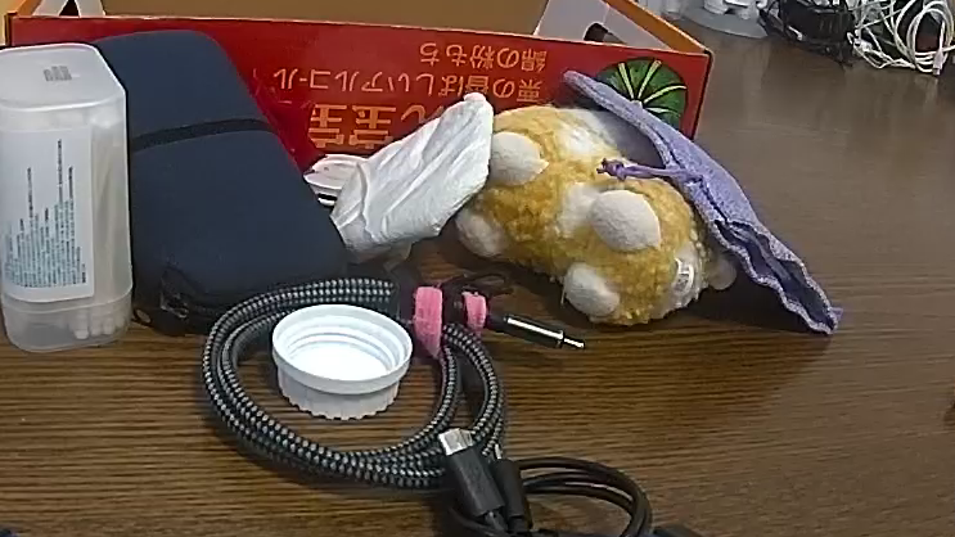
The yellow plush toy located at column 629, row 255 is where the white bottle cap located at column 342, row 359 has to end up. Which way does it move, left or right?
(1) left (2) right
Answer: (2) right
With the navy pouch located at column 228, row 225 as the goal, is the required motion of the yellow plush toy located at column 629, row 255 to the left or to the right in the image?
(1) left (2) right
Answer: (1) left
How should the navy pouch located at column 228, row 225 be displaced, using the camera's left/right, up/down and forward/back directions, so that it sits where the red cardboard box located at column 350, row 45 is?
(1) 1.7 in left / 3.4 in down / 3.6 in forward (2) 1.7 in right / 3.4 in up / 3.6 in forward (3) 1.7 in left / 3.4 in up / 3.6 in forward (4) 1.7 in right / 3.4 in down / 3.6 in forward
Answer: (2) 1.7 in right / 3.4 in up / 3.6 in forward
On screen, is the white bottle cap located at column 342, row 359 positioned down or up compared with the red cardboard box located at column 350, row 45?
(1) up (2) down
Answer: (2) down
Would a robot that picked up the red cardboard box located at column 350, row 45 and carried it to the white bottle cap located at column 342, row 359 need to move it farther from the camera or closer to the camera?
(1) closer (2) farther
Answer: (1) closer
